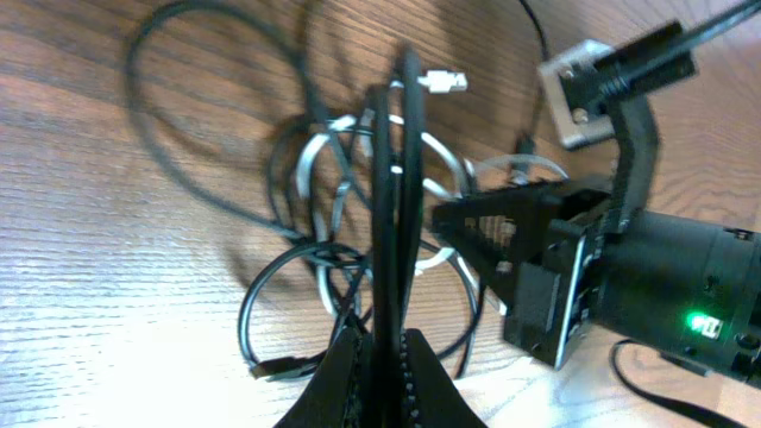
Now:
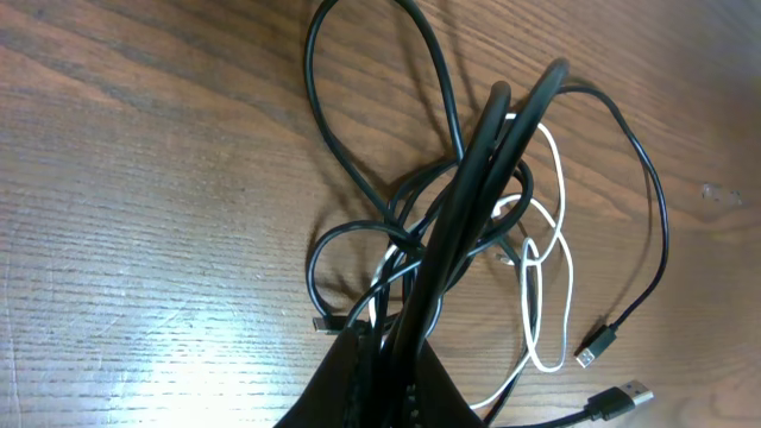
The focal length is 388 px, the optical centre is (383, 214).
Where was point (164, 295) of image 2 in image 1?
[64, 323]
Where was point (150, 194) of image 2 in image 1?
[33, 216]
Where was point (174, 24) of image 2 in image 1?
[39, 27]
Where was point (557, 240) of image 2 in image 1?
hidden
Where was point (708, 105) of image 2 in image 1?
hidden
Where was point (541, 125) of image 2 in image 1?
hidden
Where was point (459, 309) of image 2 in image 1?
hidden
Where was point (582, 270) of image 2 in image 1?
hidden
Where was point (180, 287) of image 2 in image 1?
[82, 312]
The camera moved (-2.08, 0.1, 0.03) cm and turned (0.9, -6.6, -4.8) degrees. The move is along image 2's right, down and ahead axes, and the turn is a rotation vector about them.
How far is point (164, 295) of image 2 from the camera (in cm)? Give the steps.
Match in image 1: (64, 323)
Lens distortion: small
With the camera's turn undone = (64, 323) rotated by (-0.9, 6.6, 4.8) degrees = (124, 297)
Shift in x = 124 - 164 = -40 px
Pixels from centre = 124 - 383 = -259 px
Depth = (focal length · move right - pixels from centre · move ahead) / shift = (388 · (-2.08) - (-259) · 0.03) / (-40) = (-807.04 - (-7.77)) / (-40) = -799.27 / (-40) = 20.0 cm
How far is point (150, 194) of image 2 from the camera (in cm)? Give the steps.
Match in image 1: (33, 216)
Lens distortion: small
With the camera's turn undone = (33, 216) rotated by (-0.9, 6.6, 4.8) degrees = (107, 197)
Shift in x = 107 - 150 = -43 px
Pixels from centre = 107 - 383 = -276 px
Depth = (focal length · move right - pixels from centre · move ahead) / shift = (388 · (-2.08) - (-276) · 0.03) / (-43) = (-807.04 - (-8.28)) / (-43) = -798.76 / (-43) = 18.6 cm
